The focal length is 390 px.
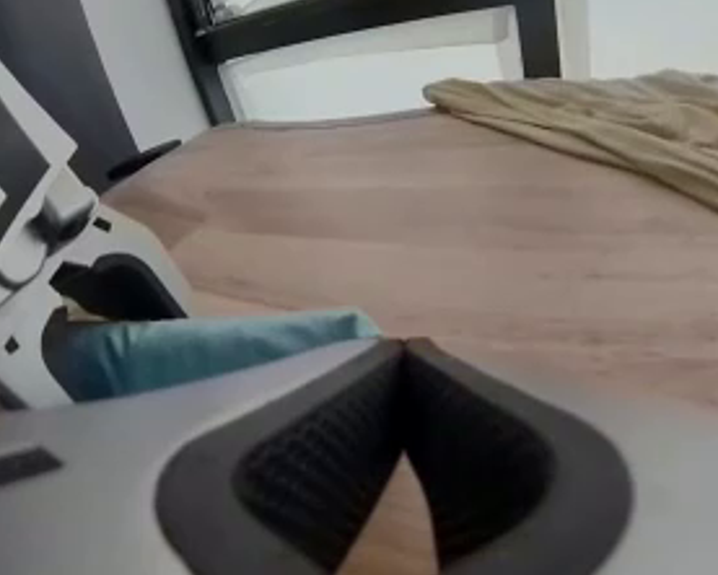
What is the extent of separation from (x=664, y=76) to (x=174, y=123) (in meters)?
1.112

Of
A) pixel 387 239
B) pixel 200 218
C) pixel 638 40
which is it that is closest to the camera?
pixel 387 239

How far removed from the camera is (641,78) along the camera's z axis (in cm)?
38.5

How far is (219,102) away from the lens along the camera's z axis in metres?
1.049

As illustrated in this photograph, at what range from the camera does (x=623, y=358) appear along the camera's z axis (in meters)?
0.182

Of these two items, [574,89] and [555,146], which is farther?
[574,89]

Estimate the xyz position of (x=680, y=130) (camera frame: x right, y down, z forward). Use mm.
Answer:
(282, -116, 258)

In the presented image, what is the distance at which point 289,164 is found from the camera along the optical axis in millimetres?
484

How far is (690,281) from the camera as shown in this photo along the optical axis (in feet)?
0.633

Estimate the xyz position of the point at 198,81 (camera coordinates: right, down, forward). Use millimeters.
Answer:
(-482, -557, 982)

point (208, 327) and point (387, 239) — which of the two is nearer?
point (208, 327)

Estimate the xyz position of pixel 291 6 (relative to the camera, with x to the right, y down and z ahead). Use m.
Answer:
(-0.182, -0.658, 0.772)

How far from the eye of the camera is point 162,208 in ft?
1.587

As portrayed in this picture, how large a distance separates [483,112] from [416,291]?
0.975 ft

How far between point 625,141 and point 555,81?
0.205 metres

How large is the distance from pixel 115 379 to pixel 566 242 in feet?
0.928

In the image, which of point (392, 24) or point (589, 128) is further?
point (392, 24)

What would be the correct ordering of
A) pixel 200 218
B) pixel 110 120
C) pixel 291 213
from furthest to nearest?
1. pixel 110 120
2. pixel 200 218
3. pixel 291 213

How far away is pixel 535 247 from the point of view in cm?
25.8

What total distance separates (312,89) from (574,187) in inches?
33.61

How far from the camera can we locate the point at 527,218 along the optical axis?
0.282 m

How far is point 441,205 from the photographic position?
1.072 feet

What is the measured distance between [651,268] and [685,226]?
0.052 m
